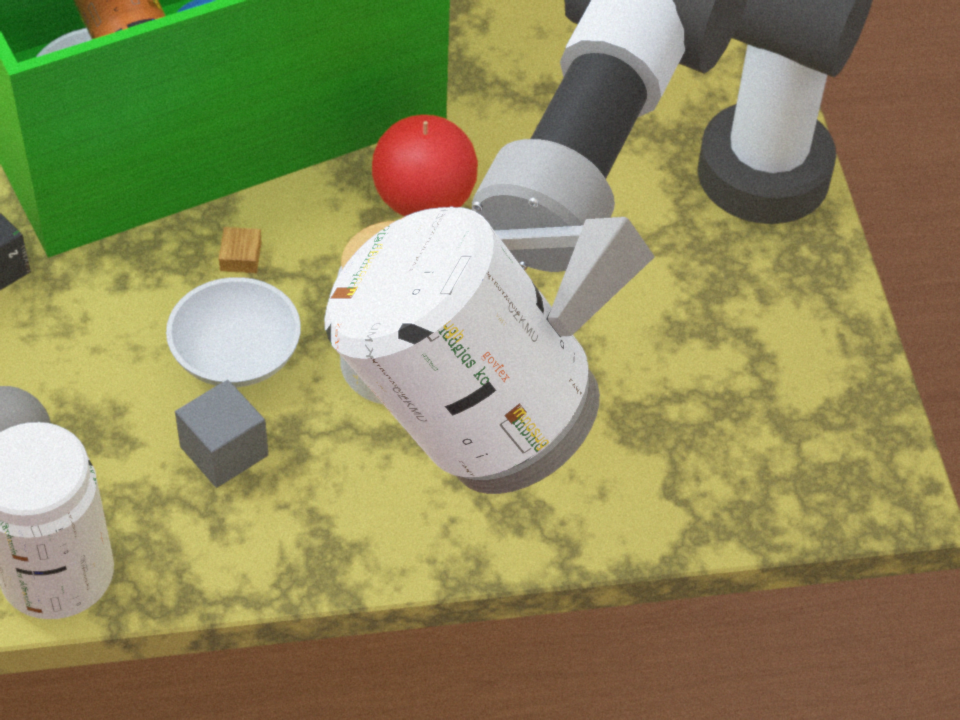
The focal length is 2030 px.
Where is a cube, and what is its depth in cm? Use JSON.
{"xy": [222, 433], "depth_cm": 122.9}
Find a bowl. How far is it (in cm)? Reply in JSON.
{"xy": [233, 331], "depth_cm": 132.3}
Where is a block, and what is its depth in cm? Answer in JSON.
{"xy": [240, 250], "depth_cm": 135.2}
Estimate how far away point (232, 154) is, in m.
1.372
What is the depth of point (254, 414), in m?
1.238
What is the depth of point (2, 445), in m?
1.128
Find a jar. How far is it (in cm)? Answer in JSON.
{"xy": [463, 350], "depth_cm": 87.3}
